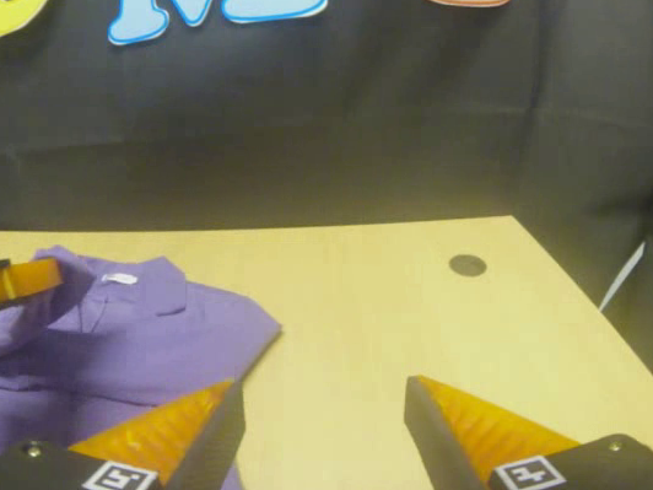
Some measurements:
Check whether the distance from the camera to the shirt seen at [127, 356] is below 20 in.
yes
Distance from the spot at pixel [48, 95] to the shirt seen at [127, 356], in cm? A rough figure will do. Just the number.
53
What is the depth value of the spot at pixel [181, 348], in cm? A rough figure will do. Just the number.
39
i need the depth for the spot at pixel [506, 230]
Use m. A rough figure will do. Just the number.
0.60
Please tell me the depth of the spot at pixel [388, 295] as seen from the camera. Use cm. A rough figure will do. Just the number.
48
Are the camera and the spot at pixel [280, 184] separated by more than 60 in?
no
